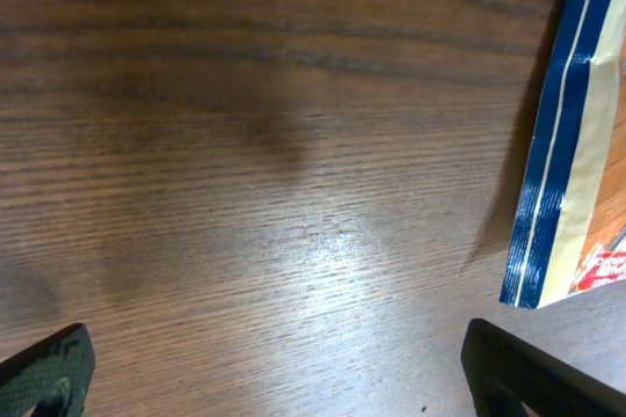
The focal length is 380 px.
Q: What move in the plane perpendicular to the gripper's axis makes the tool tip face the packet head-on?
(A) left by 0.12 metres, up by 0.05 metres (B) right by 0.12 metres, up by 0.05 metres (C) right by 0.12 metres, down by 0.05 metres (D) left by 0.12 metres, down by 0.05 metres
A: B
Q: Measured only along the gripper's pointing direction, how far away from the fingertips is the packet?
(A) 0.07 metres (B) 0.14 metres
A: A
